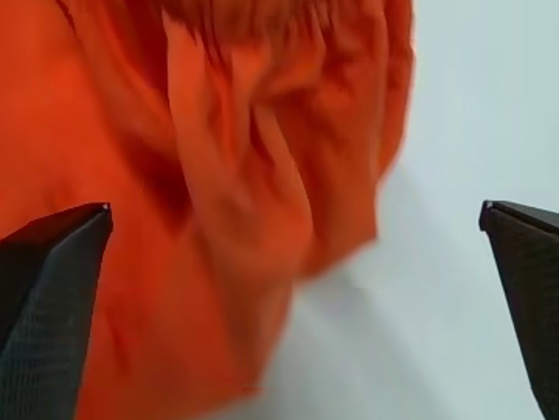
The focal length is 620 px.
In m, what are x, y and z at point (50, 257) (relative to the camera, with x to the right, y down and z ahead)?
(-0.029, 0.006, 0.076)

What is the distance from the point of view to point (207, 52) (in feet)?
0.374

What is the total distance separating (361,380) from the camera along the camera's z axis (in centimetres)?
17.5

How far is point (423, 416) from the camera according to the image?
179 mm

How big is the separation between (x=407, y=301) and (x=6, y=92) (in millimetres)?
128

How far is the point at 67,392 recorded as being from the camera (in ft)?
0.264

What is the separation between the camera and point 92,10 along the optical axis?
0.476ft

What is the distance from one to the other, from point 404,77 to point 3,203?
0.346 feet

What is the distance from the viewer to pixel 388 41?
14.1 centimetres

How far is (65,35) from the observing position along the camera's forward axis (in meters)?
0.165

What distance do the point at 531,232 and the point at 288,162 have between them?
0.154ft

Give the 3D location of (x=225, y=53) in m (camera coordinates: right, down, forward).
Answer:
(-0.010, -0.030, 0.114)

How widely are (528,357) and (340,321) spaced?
0.083 meters

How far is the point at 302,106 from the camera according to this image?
127 mm

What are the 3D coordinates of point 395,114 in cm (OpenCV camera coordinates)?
(2.8, -2.4, 15.2)

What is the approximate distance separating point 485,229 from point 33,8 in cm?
13.4

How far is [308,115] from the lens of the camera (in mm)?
128
